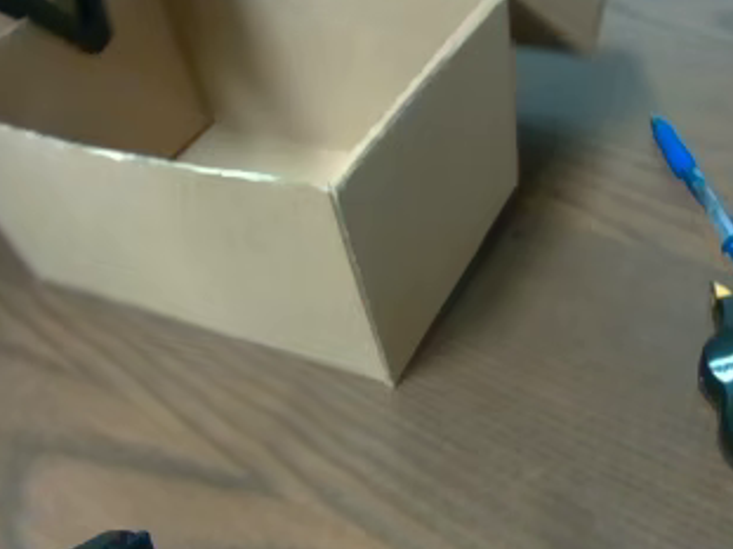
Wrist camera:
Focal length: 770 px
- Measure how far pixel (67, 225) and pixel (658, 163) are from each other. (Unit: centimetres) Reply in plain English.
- I'd say 27.3 centimeters.
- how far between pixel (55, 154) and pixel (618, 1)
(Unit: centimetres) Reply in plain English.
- Looks like 39.6 centimeters.
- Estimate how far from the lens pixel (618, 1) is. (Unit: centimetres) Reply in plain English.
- It's roughly 52.4 centimeters from the lens.
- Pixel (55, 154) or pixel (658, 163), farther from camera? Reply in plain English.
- Pixel (658, 163) is deeper.
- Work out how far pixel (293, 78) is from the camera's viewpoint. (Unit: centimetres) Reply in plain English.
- Maybe 40.5 centimeters.
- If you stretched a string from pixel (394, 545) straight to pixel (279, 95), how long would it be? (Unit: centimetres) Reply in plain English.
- 25.4 centimeters
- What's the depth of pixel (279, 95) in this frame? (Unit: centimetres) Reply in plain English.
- About 41.8 centimeters.
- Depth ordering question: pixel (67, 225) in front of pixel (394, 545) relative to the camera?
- No.
